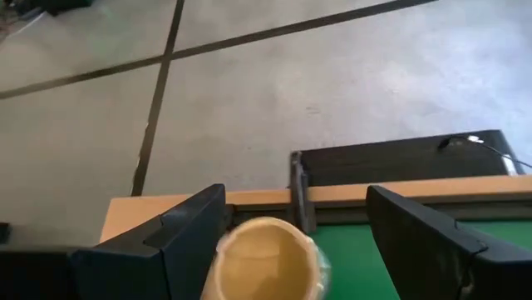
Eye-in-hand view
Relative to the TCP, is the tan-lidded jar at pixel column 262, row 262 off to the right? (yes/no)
No
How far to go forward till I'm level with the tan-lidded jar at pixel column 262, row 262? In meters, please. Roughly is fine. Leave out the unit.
0.02
